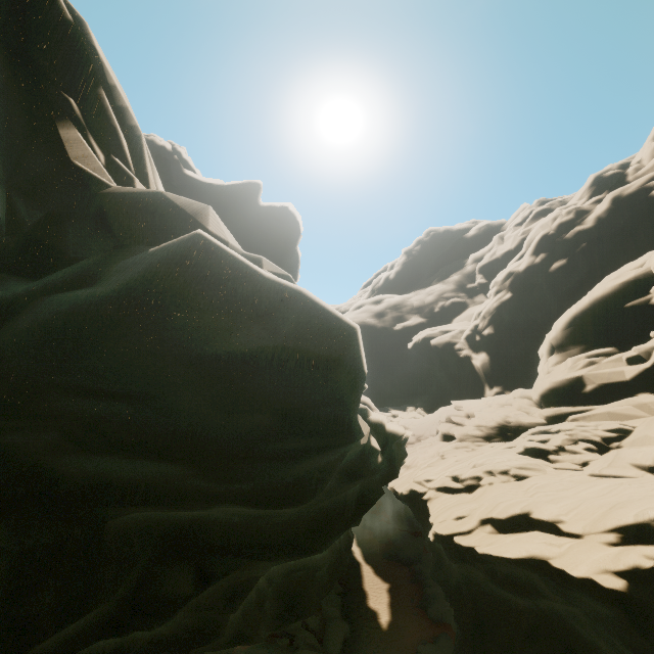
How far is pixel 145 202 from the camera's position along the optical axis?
3436 millimetres

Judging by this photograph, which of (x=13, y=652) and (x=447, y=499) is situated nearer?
(x=13, y=652)

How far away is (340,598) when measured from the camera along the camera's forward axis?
2453 cm

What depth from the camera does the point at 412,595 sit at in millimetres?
25484

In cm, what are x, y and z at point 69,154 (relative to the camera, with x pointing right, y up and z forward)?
(-267, 179, 339)

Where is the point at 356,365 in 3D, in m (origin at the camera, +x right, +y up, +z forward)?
(0.24, -0.32, 2.75)

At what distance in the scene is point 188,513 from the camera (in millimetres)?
4586

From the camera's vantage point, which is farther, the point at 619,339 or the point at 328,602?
the point at 328,602

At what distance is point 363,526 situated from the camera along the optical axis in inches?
1526

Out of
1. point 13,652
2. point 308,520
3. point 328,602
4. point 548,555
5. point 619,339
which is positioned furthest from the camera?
point 328,602

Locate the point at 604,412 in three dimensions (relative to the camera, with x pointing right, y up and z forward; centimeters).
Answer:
(1456, -448, 1716)

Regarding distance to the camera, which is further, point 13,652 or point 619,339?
point 619,339

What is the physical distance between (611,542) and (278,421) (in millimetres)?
9466

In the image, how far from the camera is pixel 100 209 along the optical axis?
338cm

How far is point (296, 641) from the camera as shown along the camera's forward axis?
1798 centimetres

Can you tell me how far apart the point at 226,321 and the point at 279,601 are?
57.4 feet

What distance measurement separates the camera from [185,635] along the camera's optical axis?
22.7 ft

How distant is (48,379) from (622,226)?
152 feet

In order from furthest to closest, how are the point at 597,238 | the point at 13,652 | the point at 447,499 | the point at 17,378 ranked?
1. the point at 597,238
2. the point at 447,499
3. the point at 13,652
4. the point at 17,378

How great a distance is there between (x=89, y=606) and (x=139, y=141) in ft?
19.2

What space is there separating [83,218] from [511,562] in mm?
11269

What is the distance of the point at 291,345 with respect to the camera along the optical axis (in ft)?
7.80

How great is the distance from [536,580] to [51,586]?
11.2 m
